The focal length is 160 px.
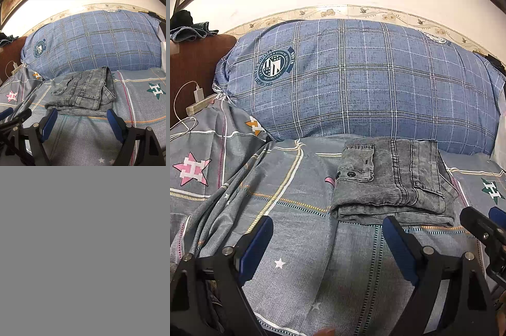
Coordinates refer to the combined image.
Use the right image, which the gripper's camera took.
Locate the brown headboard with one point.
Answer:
(188, 67)

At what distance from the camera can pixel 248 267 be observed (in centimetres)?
6.1

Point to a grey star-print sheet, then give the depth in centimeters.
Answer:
(291, 259), 19.7 centimeters

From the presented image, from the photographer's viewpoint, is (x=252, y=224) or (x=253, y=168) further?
(x=253, y=168)

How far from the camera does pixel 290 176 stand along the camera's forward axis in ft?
1.136

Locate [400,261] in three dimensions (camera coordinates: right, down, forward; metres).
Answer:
(0.038, 0.055, 0.077)

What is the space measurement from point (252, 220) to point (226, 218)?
0.050 metres

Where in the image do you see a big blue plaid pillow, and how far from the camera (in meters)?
(356,85), 0.454 meters

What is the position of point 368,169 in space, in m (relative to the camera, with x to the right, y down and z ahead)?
(0.055, 0.002, 0.282)

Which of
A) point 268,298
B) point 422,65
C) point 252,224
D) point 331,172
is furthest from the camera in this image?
point 422,65

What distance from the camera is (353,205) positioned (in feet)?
0.755

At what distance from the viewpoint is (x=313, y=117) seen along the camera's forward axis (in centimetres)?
49.0

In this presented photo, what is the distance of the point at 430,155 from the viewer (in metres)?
0.306

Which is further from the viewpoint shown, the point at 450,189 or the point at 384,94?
the point at 384,94

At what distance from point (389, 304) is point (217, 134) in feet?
1.828

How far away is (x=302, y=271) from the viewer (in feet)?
0.604

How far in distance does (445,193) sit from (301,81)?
506 mm

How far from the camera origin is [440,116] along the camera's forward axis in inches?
18.14

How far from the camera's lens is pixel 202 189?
0.251 metres

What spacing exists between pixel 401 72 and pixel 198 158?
2.119 feet
